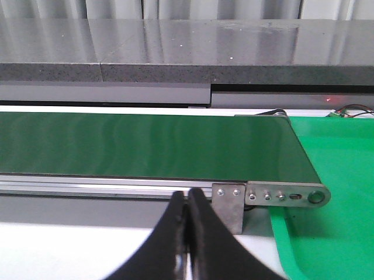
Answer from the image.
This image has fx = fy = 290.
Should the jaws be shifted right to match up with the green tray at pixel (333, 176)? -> Yes
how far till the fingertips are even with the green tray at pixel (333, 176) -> The green tray at pixel (333, 176) is 264 millimeters ahead.
